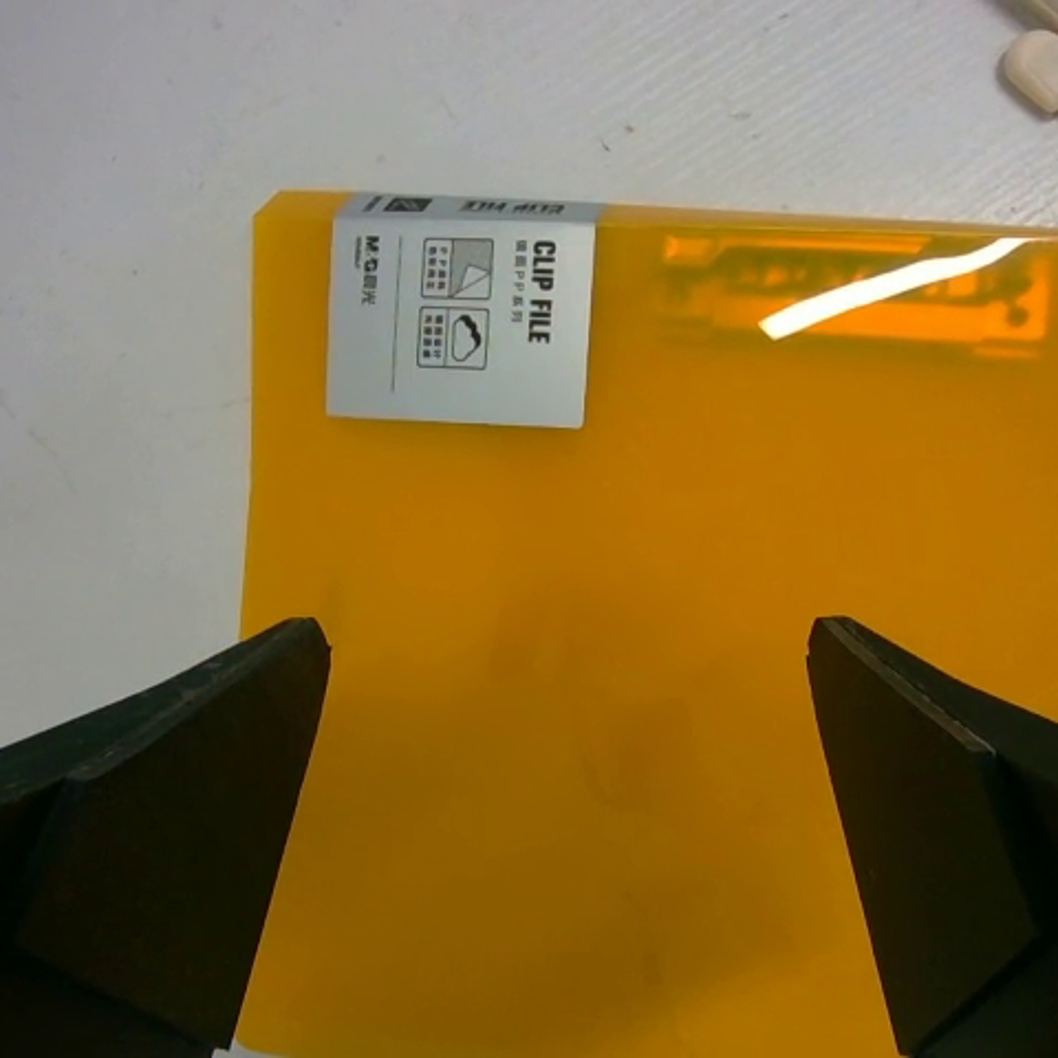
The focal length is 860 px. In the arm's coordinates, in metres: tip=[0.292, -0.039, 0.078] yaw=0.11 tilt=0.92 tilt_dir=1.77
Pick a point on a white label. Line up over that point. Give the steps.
White label: at (461, 296)
Spot straight below the gripper: (613, 611)
Gap right in the image ≈ -0.038 m
Gap up in the image ≈ 0.082 m
Image right, in the arm's axes = (cos(yaw), sin(yaw)) = (cos(0.11), sin(0.11)) = (0.994, 0.110)
Image up, in the arm's axes = (-sin(yaw), cos(yaw)) = (-0.110, 0.994)
Move = gap right × image right + gap up × image up = -0.038 × (0.994, 0.110) + 0.082 × (-0.110, 0.994) = (-0.047, 0.077) m
Goal = tip + move = (0.292, -0.039) + (-0.047, 0.077) = (0.245, 0.038) m
Length of the move = √((-0.047)² + 0.077²) = 0.090 m
Lined up before the move (within 0.02 m)? 0.090 ≥ 0.02, so no
